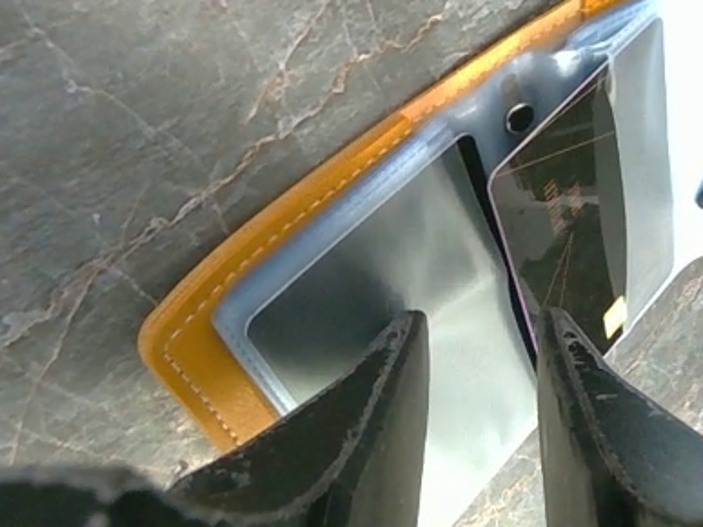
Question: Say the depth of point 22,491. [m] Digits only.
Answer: 0.038

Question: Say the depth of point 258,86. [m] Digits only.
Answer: 0.119

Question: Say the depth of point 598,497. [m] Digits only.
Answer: 0.065

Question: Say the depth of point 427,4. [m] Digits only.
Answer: 0.130

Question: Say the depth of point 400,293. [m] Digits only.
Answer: 0.150

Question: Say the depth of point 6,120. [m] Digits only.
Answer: 0.102

